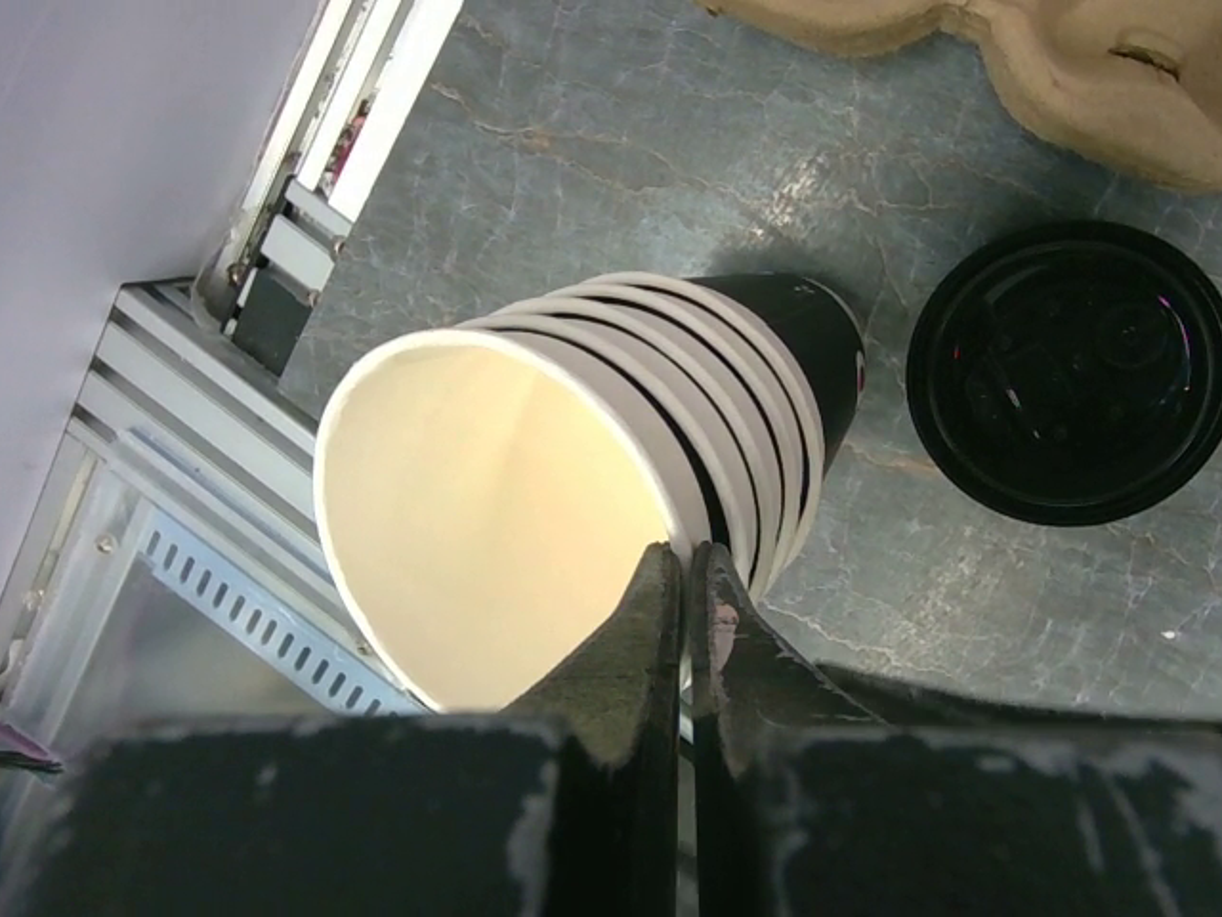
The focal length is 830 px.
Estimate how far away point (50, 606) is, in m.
0.451
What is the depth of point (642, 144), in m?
0.318
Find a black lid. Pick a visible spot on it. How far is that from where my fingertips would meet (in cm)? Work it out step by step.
Where the fingertips would meet: pixel (687, 564), depth: about 14.9 cm
Black lid: pixel (1075, 362), depth: about 25.1 cm
Forward = object depth - fingertip depth = 25.1 - 14.9 = 10.2 cm
Right of the fingertips: about 11.7 cm
Down from the fingertips: about -4.9 cm
Total distance = sqrt(forward^2 + right^2 + down^2) = sqrt(10.2^2 + 11.7^2 + (-4.9)^2) = 16.3 cm
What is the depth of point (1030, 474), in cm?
25.6
